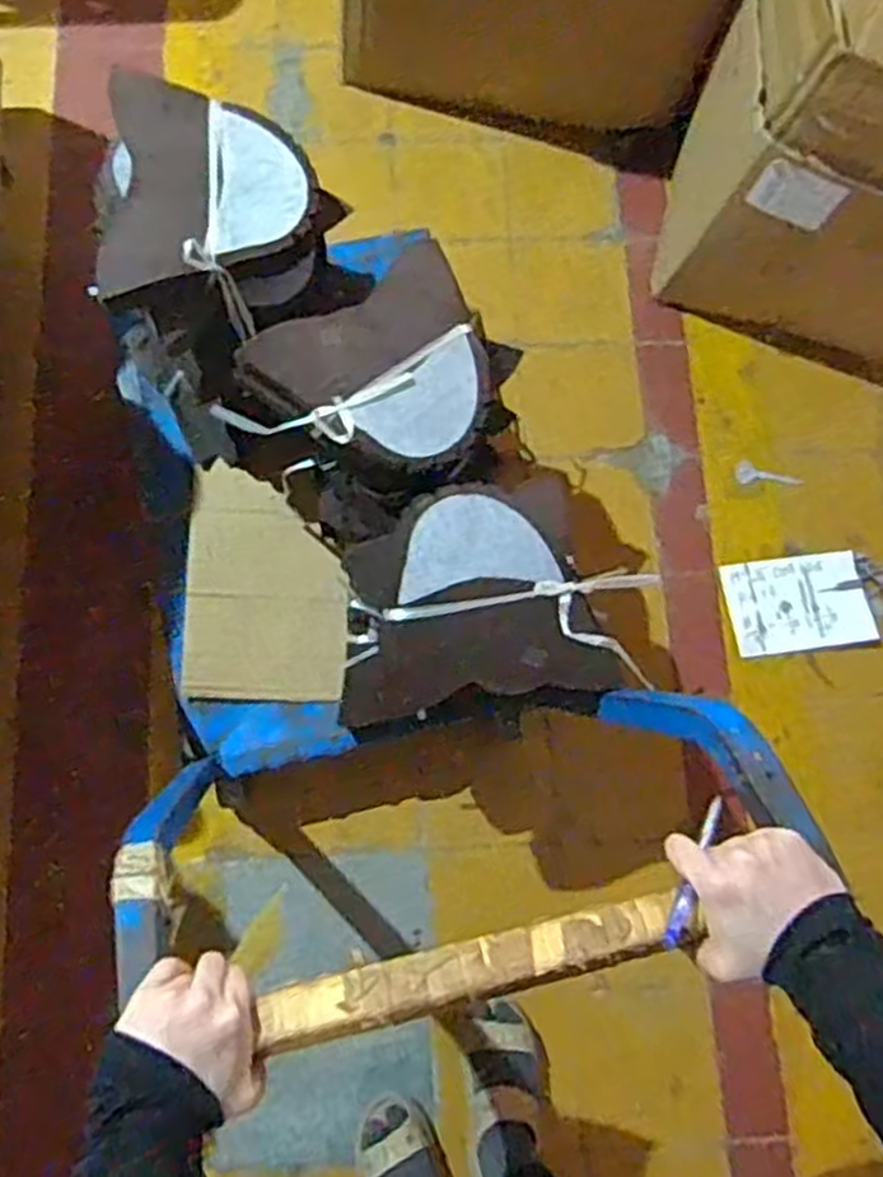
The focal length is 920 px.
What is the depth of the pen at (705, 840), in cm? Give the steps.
Edge pixels: (715, 796), (673, 950)
Real size parallel to the image plane ~ 10.7 cm
Size in the image = sqrt((715 - 673)**2 + (950 - 796)**2) = 160 px
Depth = focal length * real size / size in the image = 920 * 10.7 / 160 = 61.5 cm
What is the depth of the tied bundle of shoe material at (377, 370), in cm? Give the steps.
Edge pixels: (318, 476), (520, 356)
Real size parallel to the image plane ~ 25.9 cm
Size in the image = sqrt((520 - 318)**2 + (476 - 356)**2) = 235 px
Depth = focal length * real size / size in the image = 920 * 25.9 / 235 = 101.4 cm
